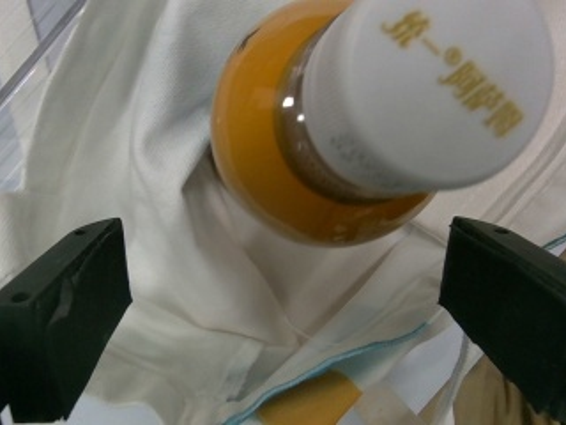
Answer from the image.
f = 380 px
the bottle at x=367, y=114 depth:
2.1 inches.
lens-to-point at x=391, y=303 distance:
7.0 inches.
depth of the point at x=234, y=383:
6.4 inches.
the point at x=257, y=271 range from camera:
7.6 inches.
true distance the point at x=391, y=303 to the bottle at x=367, y=114:
5.5 inches.
measured distance the point at x=257, y=271 to the point at x=535, y=293:
5.3 inches.
lens-to-point at x=384, y=255 distance:
8.9 inches.
d(the point at x=384, y=255, the point at x=234, y=383):
4.4 inches.
